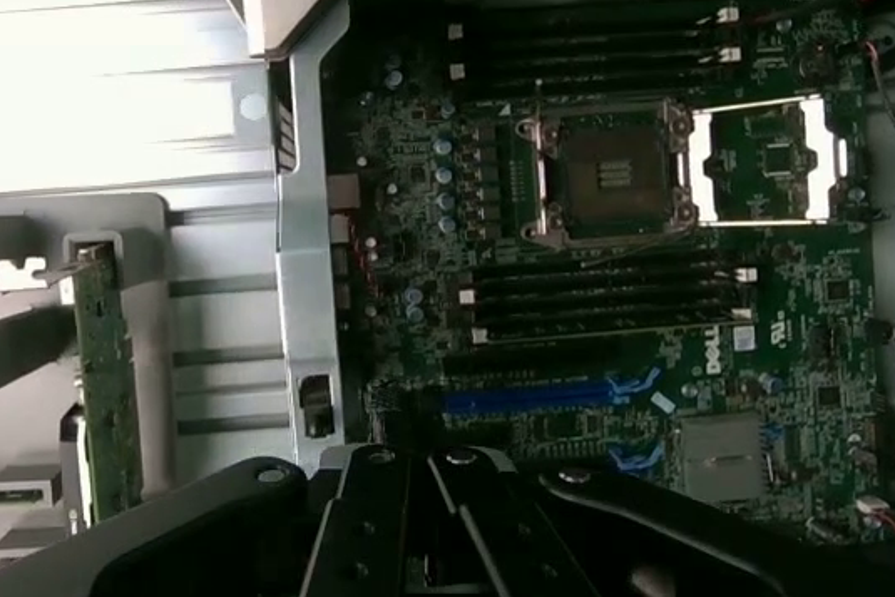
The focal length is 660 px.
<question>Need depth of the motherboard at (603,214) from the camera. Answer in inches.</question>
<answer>13.9 in.</answer>
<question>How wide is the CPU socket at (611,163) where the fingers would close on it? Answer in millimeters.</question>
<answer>80 mm.</answer>
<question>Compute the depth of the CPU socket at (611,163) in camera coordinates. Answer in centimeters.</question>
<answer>35.3 cm.</answer>
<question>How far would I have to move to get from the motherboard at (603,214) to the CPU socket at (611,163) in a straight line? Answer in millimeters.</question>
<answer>28 mm.</answer>
